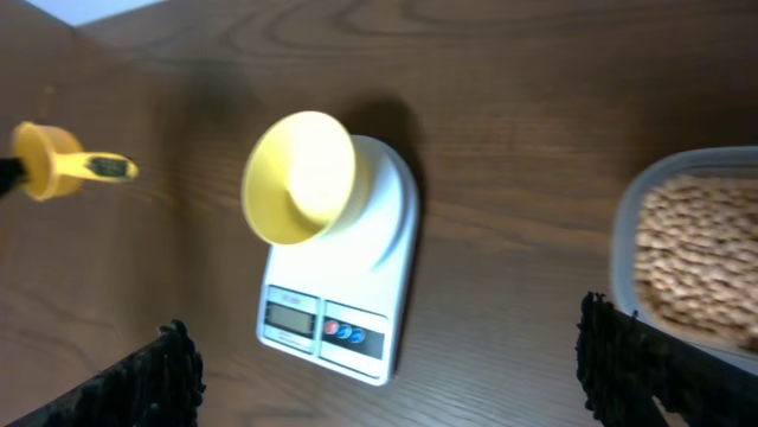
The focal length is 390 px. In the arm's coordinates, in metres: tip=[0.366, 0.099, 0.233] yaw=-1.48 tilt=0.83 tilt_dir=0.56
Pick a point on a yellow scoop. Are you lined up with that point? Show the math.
Yellow scoop: pixel (49, 150)
Going straight down, the gripper lands at: (513, 335)
Offset right in the picture ~ -0.327 m
Offset up in the picture ~ 0.145 m
Picture right, in the arm's axes = (cos(yaw), sin(yaw)) = (cos(-1.48), sin(-1.48)) = (0.091, -0.996)
Picture up, in the arm's axes = (-sin(yaw), cos(yaw)) = (0.996, 0.091)
Move = offset right * picture right + offset up * picture up = -0.327 * (0.091, -0.996) + 0.145 * (0.996, 0.091) = (0.115, 0.339) m
Target = tip + move = (0.366, 0.099) + (0.115, 0.339) = (0.481, 0.438) m
Length of the move = sqrt(0.115**2 + 0.339**2) = 0.358 m
Lined up (within 0.02 m)? 0.358 >= 0.02, so no
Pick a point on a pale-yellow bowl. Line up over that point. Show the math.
Pale-yellow bowl: pixel (303, 183)
Going straight down, the gripper lands at: (513, 335)
Offset right in the picture ~ -0.177 m
Offset up in the picture ~ 0.141 m
Picture right, in the arm's axes = (cos(yaw), sin(yaw)) = (cos(-1.48), sin(-1.48)) = (0.091, -0.996)
Picture up, in the arm's axes = (-sin(yaw), cos(yaw)) = (0.996, 0.091)
Move = offset right * picture right + offset up * picture up = -0.177 * (0.091, -0.996) + 0.141 * (0.996, 0.091) = (0.124, 0.189) m
Target = tip + move = (0.366, 0.099) + (0.124, 0.189) = (0.490, 0.288) m
Length of the move = sqrt(0.124**2 + 0.189**2) = 0.226 m
Lined up to begin with (within 0.02 m)? 0.226 >= 0.02, so no
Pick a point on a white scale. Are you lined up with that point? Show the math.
White scale: pixel (335, 279)
Going straight down, the gripper lands at: (513, 335)
Offset right in the picture ~ -0.150 m
Offset up in the picture ~ 0.049 m
Picture right, in the arm's axes = (cos(yaw), sin(yaw)) = (cos(-1.48), sin(-1.48)) = (0.091, -0.996)
Picture up, in the arm's axes = (-sin(yaw), cos(yaw)) = (0.996, 0.091)
Move = offset right * picture right + offset up * picture up = -0.150 * (0.091, -0.996) + 0.049 * (0.996, 0.091) = (0.035, 0.154) m
Target = tip + move = (0.366, 0.099) + (0.035, 0.154) = (0.401, 0.253) m
Length of the move = sqrt(0.035**2 + 0.154**2) = 0.158 m
Lined up (within 0.02 m)? 0.158 >= 0.02, so no
